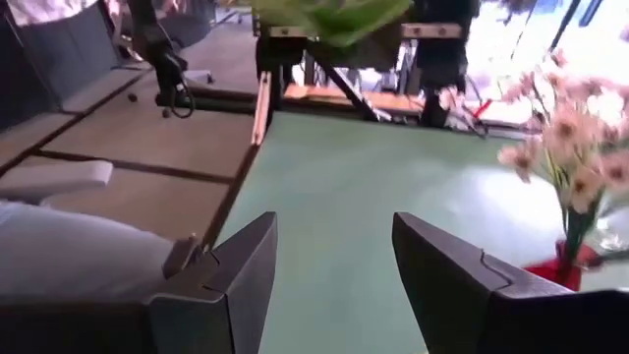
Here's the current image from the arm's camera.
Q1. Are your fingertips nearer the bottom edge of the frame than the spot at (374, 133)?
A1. Yes.

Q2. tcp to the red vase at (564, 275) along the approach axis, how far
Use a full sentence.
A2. The forward offset of the red vase at (564, 275) from the gripper's fingertips along the gripper's pointing direction is 191 mm.

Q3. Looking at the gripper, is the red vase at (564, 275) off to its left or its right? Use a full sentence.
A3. The red vase at (564, 275) is positioned to the gripper's right.

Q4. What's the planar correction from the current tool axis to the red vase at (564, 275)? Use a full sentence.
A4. It's 266 mm right and 172 mm down in the gripper's frame.

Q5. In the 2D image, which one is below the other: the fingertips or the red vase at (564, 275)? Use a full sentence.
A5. The red vase at (564, 275) appears below the fingertips in the 2D image.

